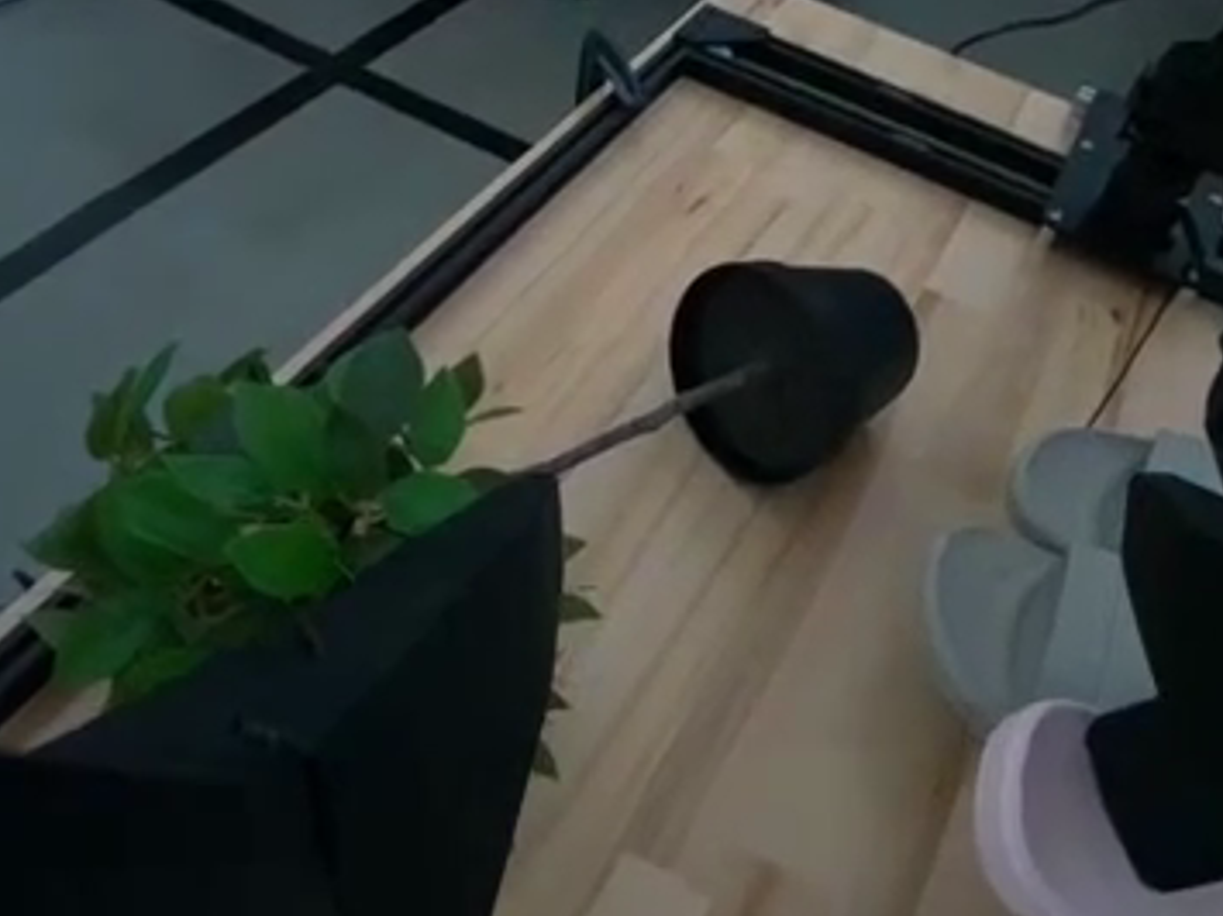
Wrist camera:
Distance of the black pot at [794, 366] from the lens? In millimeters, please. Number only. 585
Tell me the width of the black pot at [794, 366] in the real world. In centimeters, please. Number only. 13.7
